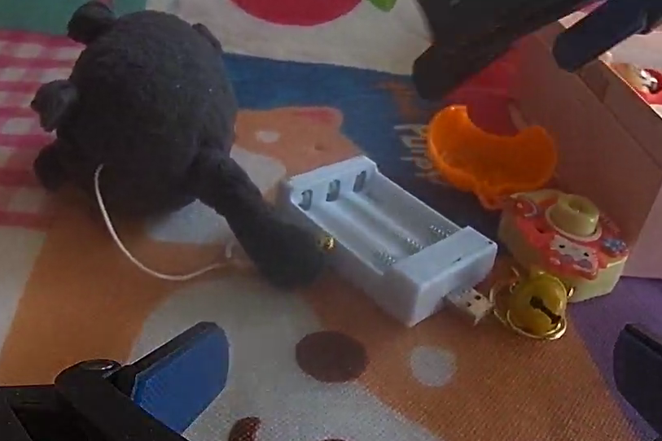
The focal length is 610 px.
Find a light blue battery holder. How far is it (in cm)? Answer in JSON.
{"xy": [392, 238], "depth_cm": 23.0}
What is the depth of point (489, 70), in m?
0.430
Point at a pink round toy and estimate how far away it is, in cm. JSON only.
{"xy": [563, 246], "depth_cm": 22.9}
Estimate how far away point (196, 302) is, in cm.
19.1
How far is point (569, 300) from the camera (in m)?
0.224
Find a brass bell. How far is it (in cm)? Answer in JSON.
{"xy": [535, 307], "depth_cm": 20.4}
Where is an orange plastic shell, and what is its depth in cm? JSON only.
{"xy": [490, 149], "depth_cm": 27.9}
